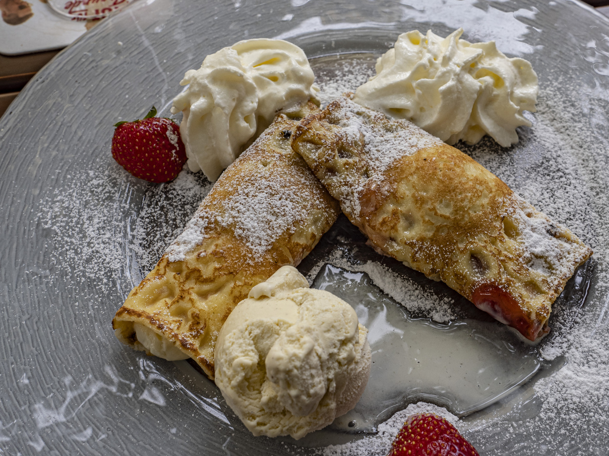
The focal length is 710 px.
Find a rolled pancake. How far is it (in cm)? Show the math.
Location: (440, 212)
Edges: (305, 119), (558, 295)
Apparent size = sqrt((558 - 305)^2 + (295 - 119)^2) = 308 px
True size: about 12.3 cm
Depth = focal length * true size / apparent size = 710 * 12.3 / 308 = 28.4 cm
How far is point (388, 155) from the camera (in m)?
0.288
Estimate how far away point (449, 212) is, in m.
0.279
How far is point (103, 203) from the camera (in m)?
0.306
